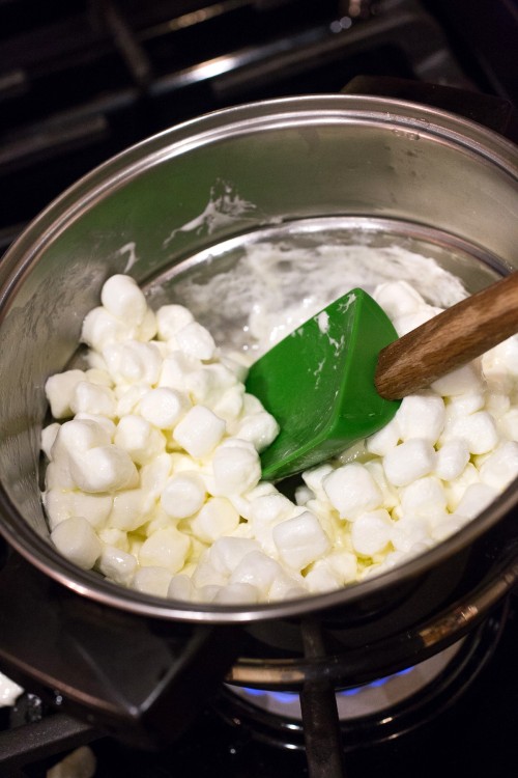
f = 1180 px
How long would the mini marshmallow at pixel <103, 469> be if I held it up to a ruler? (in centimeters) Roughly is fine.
2 cm.
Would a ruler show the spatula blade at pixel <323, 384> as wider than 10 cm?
No.
